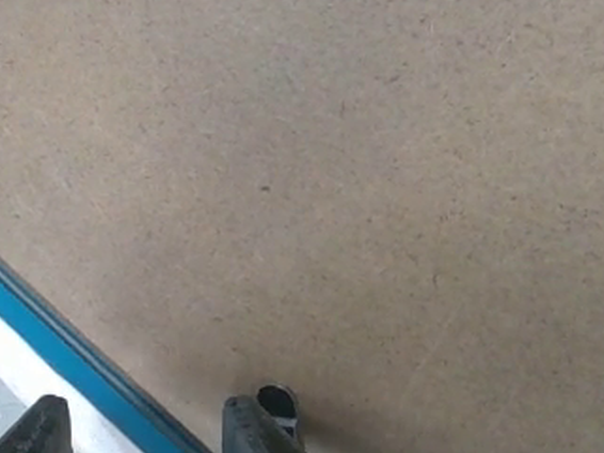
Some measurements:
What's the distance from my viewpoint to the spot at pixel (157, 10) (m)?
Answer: 0.135 m
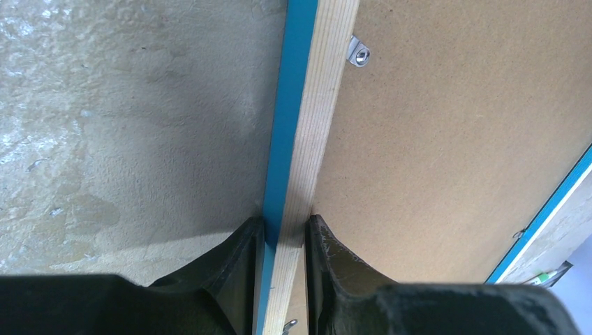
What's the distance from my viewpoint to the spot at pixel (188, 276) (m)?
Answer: 0.074 m
